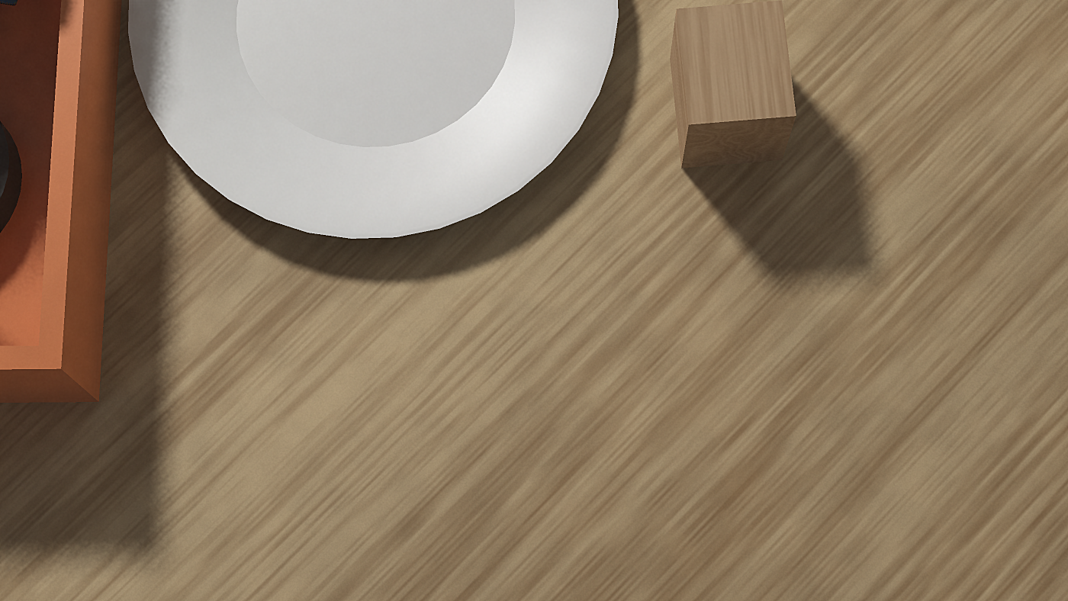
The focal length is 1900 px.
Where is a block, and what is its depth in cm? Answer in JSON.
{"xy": [731, 84], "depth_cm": 94.8}
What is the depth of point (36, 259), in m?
0.997
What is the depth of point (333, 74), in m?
1.019
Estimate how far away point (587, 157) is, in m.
1.009
